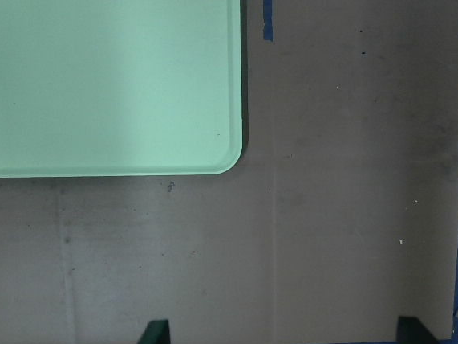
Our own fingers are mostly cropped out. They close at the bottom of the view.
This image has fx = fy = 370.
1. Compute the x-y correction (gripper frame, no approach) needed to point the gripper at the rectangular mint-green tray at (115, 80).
It's 16.7 cm to the left and 15.3 cm up in the gripper's frame.
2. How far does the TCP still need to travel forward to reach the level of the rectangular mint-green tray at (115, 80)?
27.5 cm in the pointing direction.
